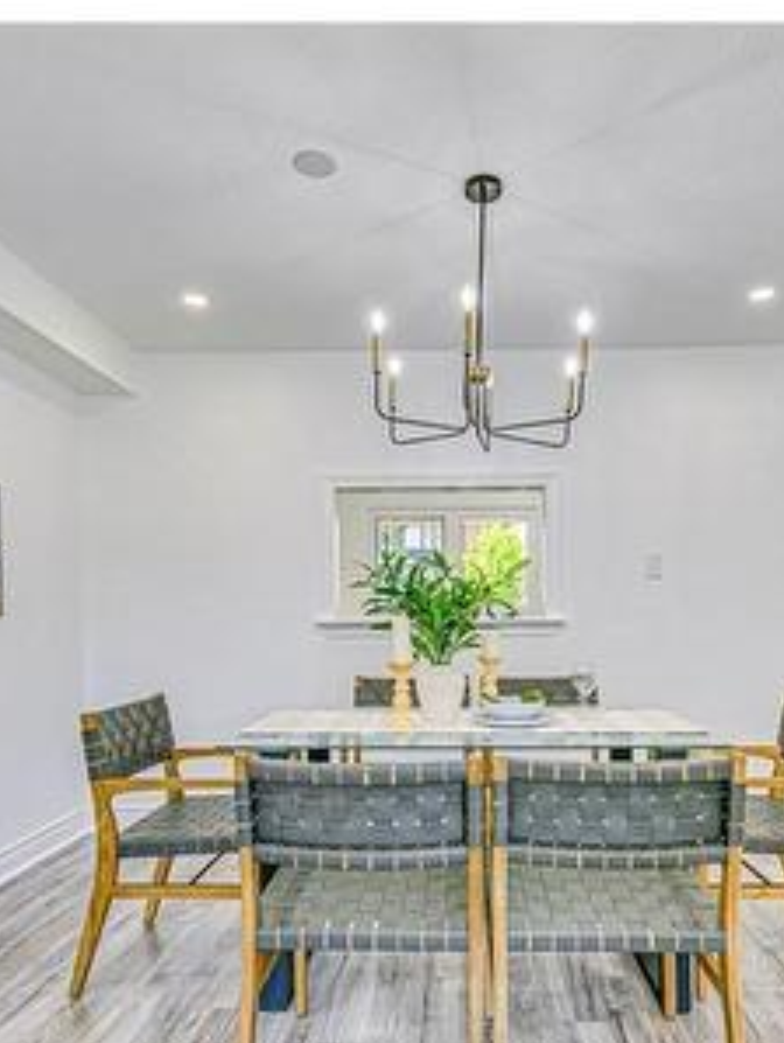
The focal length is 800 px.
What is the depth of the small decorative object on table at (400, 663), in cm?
276.4
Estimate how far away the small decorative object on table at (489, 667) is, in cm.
276.8
